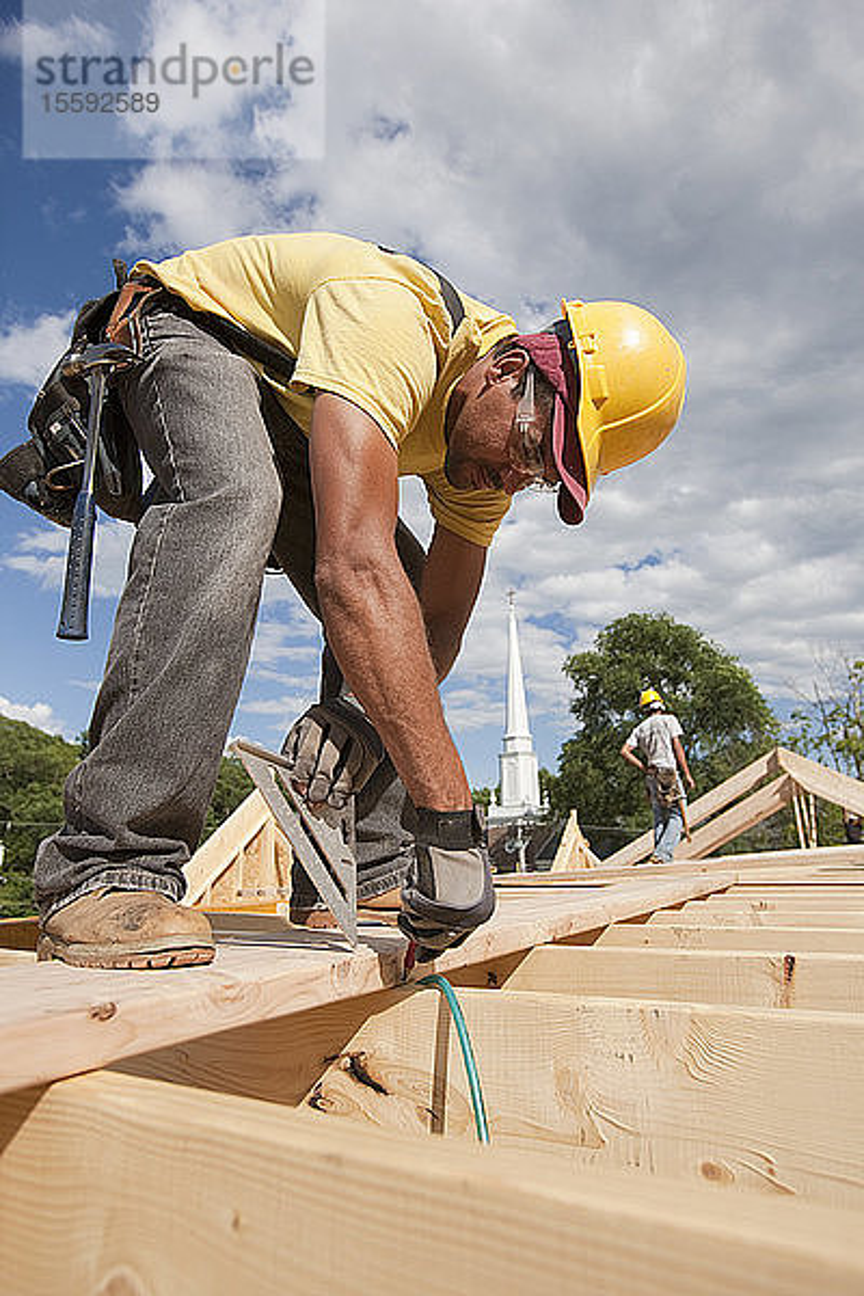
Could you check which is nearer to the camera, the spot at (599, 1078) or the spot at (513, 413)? The spot at (599, 1078)
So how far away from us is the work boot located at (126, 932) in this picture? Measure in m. 1.45 metres
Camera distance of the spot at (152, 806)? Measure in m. 1.63 metres
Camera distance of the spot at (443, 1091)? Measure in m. 1.46 metres
